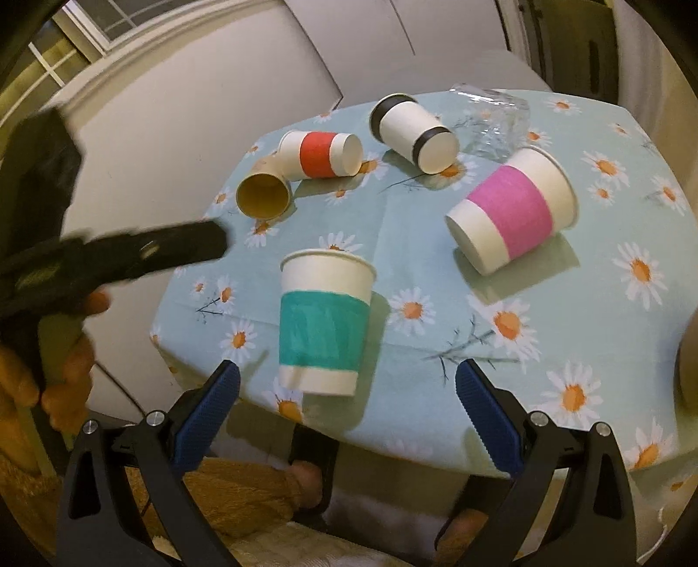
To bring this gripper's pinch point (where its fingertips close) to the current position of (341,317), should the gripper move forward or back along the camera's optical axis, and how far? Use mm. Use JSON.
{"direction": "forward", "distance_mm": 39}

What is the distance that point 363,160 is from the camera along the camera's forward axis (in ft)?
1.060

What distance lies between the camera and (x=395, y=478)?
473 millimetres

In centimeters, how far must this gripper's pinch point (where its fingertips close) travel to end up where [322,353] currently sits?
3.5

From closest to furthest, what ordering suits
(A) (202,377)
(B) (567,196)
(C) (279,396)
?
1. (B) (567,196)
2. (C) (279,396)
3. (A) (202,377)

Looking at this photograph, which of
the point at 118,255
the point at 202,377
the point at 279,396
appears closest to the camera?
the point at 118,255

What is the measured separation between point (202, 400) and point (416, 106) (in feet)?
1.030

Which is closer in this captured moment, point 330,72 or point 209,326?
point 209,326

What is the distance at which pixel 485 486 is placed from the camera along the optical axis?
13.81 inches

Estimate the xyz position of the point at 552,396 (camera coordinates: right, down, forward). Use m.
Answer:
(0.138, 0.071, 0.128)

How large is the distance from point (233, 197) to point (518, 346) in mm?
478

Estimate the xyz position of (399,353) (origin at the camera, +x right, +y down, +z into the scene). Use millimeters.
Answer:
(40, 47, 192)

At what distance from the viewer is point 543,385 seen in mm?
134

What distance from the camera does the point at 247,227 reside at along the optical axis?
36.2cm

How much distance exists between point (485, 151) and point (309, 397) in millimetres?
311

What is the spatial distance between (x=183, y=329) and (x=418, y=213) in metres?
0.335

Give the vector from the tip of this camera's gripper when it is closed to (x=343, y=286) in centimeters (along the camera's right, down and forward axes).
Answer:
(-0.2, -3.9, 4.3)

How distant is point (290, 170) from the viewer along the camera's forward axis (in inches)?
12.30

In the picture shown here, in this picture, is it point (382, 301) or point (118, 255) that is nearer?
point (118, 255)

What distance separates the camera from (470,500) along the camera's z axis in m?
0.351

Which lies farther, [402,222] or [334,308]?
[402,222]

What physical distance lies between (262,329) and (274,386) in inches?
2.46

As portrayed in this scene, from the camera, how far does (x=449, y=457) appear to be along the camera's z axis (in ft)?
0.469

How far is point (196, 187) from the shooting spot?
0.713 meters

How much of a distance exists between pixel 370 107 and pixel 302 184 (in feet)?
0.683

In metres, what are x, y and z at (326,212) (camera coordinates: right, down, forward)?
(-0.022, -0.090, 0.302)

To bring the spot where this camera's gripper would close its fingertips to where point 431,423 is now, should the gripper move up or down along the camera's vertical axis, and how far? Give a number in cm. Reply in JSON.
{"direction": "down", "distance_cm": 5.4}
